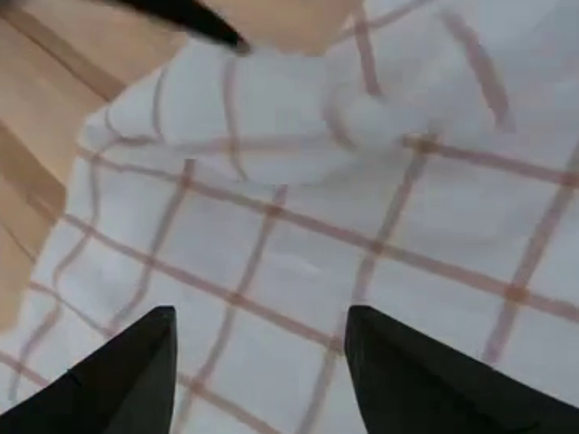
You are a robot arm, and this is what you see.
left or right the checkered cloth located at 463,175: right
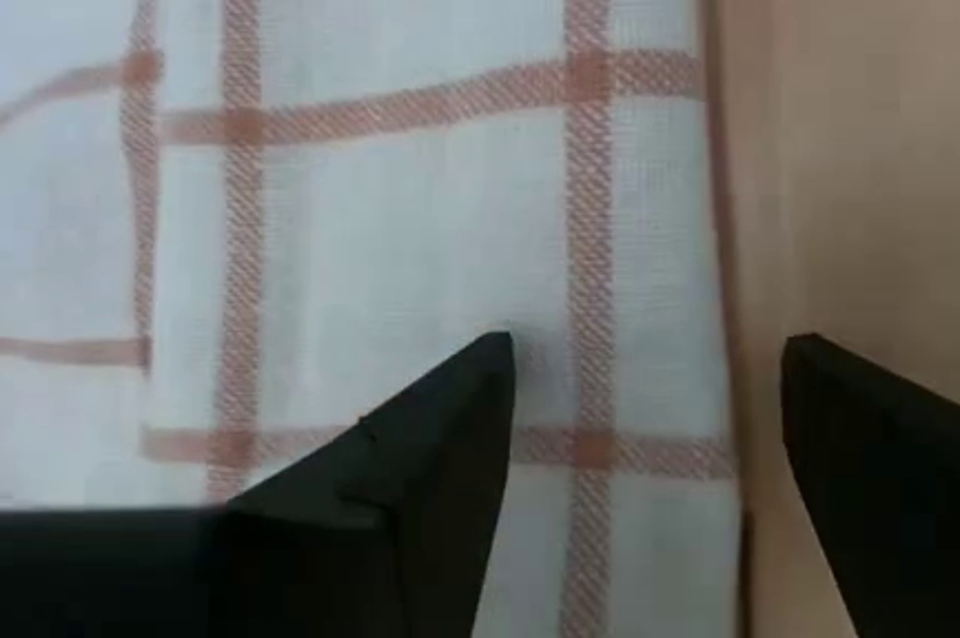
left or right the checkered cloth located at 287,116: left
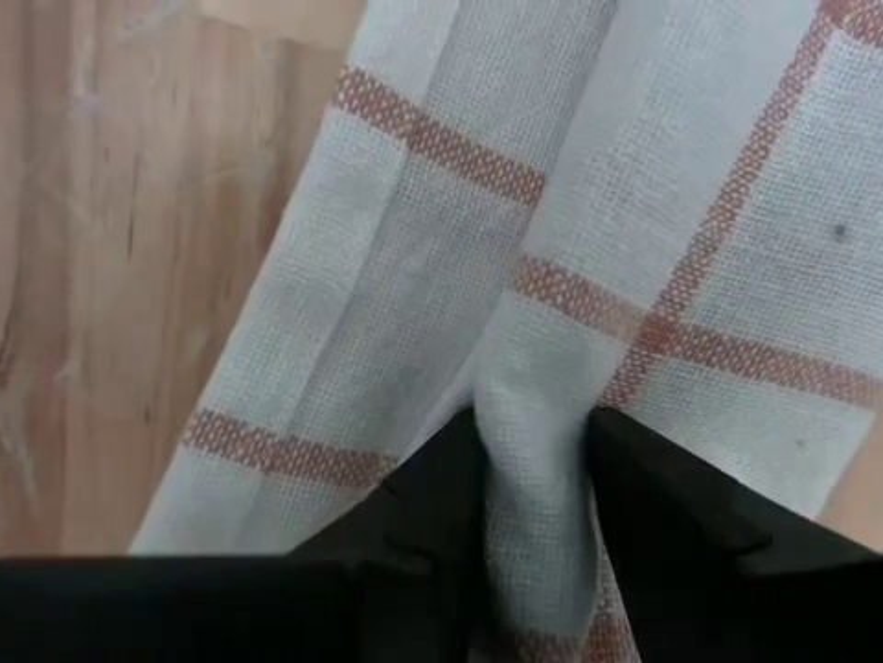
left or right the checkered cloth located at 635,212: right
